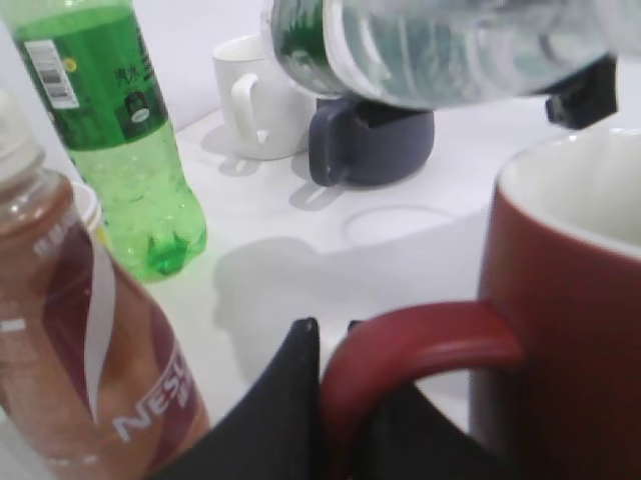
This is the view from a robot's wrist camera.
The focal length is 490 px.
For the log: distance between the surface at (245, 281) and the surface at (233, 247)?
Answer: Looks like 0.037 meters.
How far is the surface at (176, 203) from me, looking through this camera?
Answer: It's 0.297 meters away.
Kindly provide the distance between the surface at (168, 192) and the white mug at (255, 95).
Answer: Close to 0.130 meters.
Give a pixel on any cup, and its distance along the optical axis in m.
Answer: (566, 301), 0.068 meters
